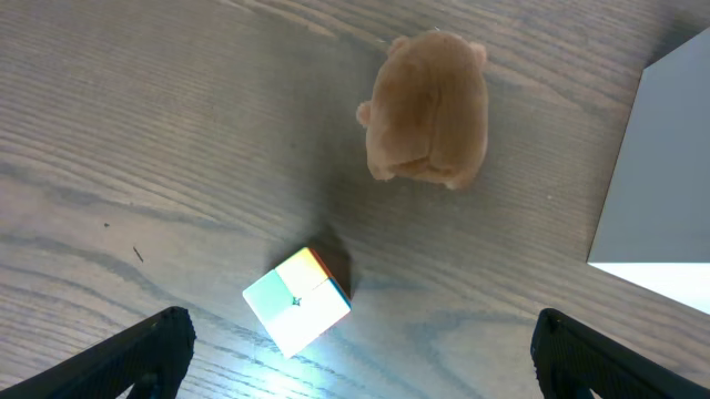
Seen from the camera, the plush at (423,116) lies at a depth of 22.3 centimeters.
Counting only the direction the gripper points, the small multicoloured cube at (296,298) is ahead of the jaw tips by 10.2 centimeters.
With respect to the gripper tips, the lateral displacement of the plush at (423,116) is 4.1 centimeters right.
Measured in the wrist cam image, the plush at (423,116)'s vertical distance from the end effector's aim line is 2.0 centimeters up.
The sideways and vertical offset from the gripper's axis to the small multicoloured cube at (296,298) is 3.7 centimeters left and 8.0 centimeters down.
